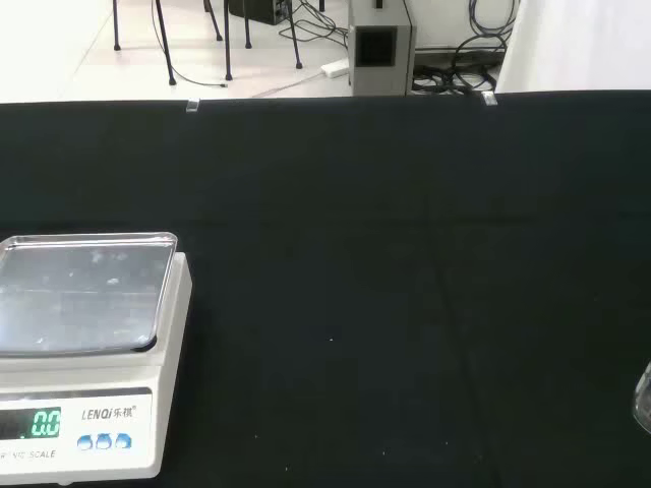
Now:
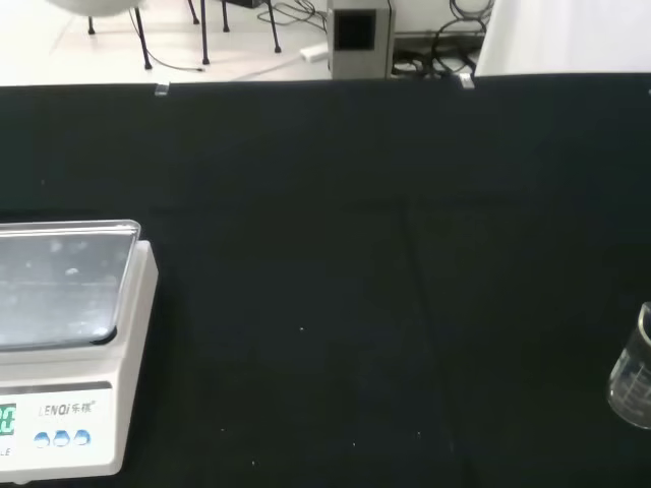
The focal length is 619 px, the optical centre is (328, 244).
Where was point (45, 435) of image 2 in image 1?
[88, 438]
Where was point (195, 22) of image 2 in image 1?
[218, 39]
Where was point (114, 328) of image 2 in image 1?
[154, 337]
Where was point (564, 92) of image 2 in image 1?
[586, 109]
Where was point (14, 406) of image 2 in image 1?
[59, 409]
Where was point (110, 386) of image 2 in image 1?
[150, 392]
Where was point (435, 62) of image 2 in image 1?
[455, 78]
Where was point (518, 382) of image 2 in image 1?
[544, 395]
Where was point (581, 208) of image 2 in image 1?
[605, 225]
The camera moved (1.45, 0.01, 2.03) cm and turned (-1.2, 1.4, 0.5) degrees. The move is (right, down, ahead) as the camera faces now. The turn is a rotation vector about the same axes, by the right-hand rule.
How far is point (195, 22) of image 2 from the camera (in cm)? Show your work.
In image 1: (218, 39)
Lens distortion: small
With the camera's turn undone = (218, 39) rotated by (1.2, -1.4, -0.5) degrees = (200, 25)
Shift in x = 200 - 195 = 5 px, too small to triangulate
Depth by eye ≈ 305.0 cm
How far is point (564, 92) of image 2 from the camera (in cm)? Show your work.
In image 1: (586, 109)
Lens distortion: small
With the camera's turn undone = (586, 109) rotated by (1.2, -1.4, -0.5) degrees = (568, 95)
Shift in x = 568 - 564 = 4 px, too small to triangulate
Depth by eye ≈ 101.4 cm
